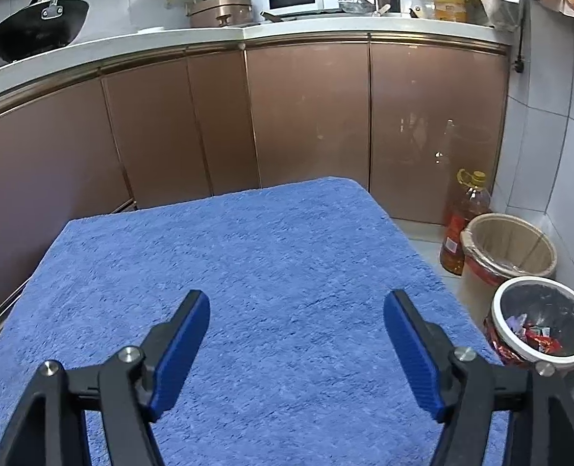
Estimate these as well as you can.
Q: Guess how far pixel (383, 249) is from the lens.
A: 36.4 cm.
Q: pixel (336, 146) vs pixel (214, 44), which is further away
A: Pixel (336, 146).
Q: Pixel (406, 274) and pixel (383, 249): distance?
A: 5.2 cm.
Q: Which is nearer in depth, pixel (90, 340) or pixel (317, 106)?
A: Pixel (90, 340).
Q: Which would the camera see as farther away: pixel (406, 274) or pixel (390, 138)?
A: Pixel (390, 138).
